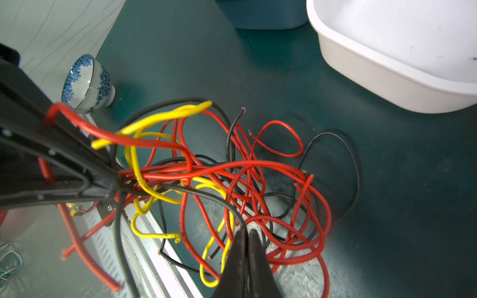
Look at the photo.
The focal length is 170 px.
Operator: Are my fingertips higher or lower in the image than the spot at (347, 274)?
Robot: higher
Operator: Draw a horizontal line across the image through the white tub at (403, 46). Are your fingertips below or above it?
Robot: below
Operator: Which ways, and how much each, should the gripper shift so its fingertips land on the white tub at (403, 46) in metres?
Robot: 0.154 meters to the right / 0.094 meters up / 0.121 meters forward
